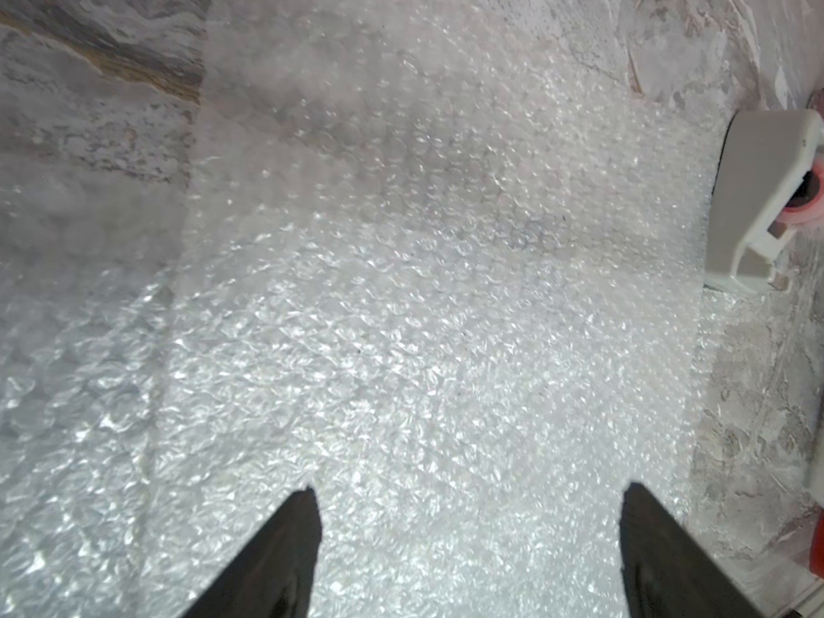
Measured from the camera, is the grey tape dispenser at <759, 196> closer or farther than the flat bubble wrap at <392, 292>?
farther
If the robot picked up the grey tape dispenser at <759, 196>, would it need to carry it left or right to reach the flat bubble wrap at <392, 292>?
left
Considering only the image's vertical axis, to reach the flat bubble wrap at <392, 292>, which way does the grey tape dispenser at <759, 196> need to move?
down
